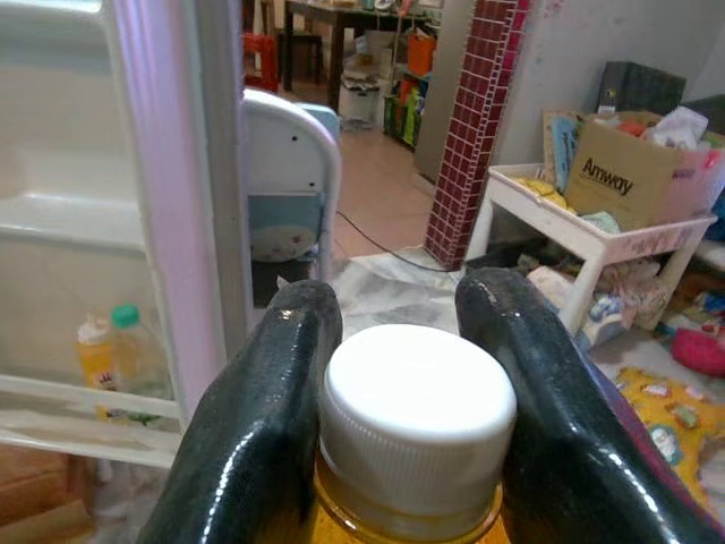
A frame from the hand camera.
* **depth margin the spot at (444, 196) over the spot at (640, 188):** 409 millimetres
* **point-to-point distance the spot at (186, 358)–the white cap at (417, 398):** 508 millimetres
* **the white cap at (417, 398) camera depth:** 63 millimetres
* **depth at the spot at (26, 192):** 508 millimetres
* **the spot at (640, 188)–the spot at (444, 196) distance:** 599 millimetres
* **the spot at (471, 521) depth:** 66 millimetres
